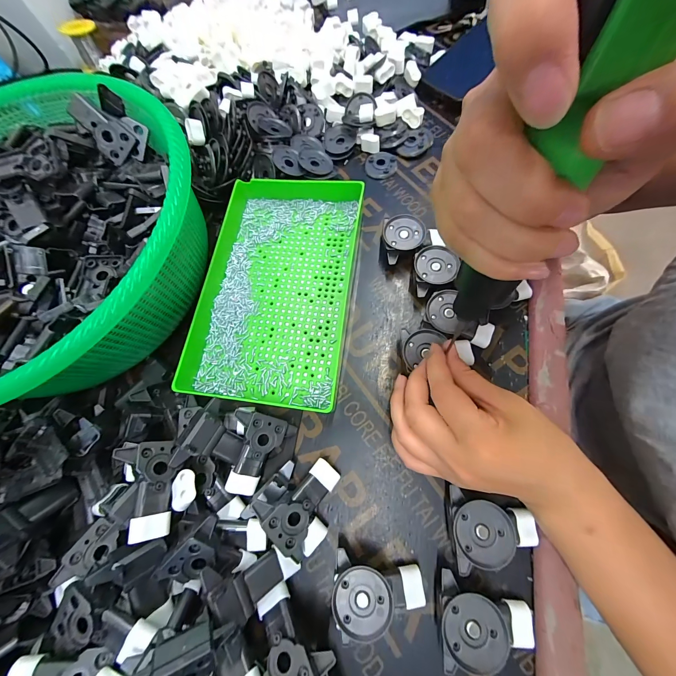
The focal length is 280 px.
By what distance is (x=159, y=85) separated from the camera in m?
0.336

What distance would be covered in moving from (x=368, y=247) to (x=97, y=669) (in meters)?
0.401

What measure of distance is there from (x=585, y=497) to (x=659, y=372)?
0.347 feet

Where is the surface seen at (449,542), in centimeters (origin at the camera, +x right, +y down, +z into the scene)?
(9.0, 16.5, 22.9)

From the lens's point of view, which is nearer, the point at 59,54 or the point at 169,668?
the point at 169,668

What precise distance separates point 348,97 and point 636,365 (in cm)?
44.0

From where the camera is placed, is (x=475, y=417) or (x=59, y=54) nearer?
(x=475, y=417)

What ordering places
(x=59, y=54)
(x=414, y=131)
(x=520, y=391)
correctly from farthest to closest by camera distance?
(x=59, y=54), (x=414, y=131), (x=520, y=391)

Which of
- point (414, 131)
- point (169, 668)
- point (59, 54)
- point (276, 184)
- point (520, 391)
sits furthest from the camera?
point (59, 54)

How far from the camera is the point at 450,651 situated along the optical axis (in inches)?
7.42

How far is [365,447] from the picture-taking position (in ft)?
0.851

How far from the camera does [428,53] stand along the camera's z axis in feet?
1.333

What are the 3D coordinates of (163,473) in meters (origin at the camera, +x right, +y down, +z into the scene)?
(-0.134, 0.104, 0.219)

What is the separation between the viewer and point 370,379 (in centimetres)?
27.8

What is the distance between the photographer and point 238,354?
11.25 inches

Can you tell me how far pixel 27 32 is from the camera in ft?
1.481

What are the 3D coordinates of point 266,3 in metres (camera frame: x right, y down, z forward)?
(-0.111, -0.519, 0.442)

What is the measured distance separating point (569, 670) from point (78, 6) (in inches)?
39.41

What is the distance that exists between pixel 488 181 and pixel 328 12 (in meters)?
0.605

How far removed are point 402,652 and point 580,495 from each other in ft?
0.569

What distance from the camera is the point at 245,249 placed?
32.4 cm

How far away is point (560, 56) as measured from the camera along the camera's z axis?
72 mm

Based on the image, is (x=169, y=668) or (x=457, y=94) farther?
(x=457, y=94)
